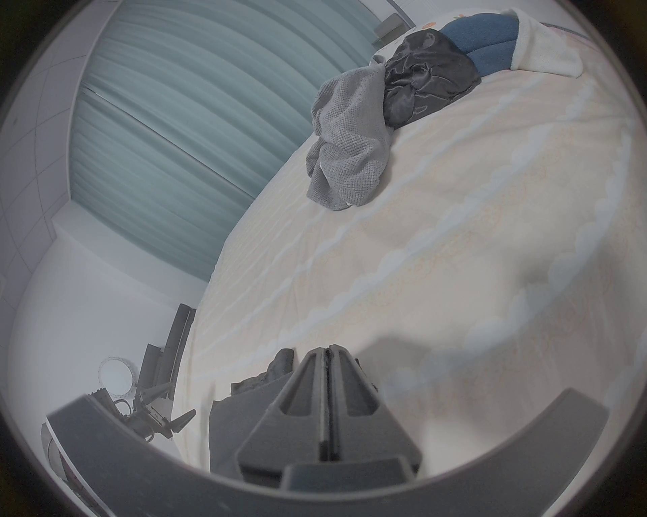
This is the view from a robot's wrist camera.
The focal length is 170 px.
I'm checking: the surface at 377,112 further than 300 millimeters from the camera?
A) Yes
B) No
B
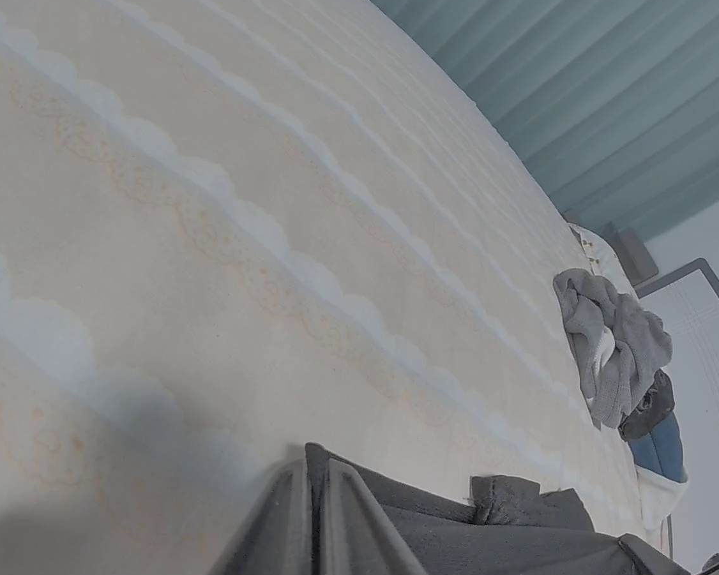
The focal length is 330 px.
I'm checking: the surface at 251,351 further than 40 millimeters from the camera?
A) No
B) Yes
B
